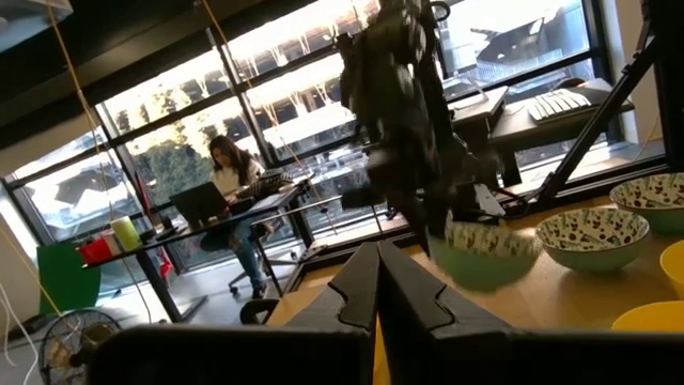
The vector from pixel (327, 104) to the bowl seen at (481, 251) has a length of 2.92 m.
The vector from pixel (477, 15) to pixel (280, 65) has a length of 1.71 m.
The vector from pixel (111, 183) to pixel (622, 122) has a length of 4.62 m.
The vector from pixel (350, 19) to pixel (126, 274) has a length of 3.14 m.
The distance between the lens and the bowl seen at (481, 251) is 0.34 m.
In this image, the depth of pixel (350, 19) is roughly 2.90 m.
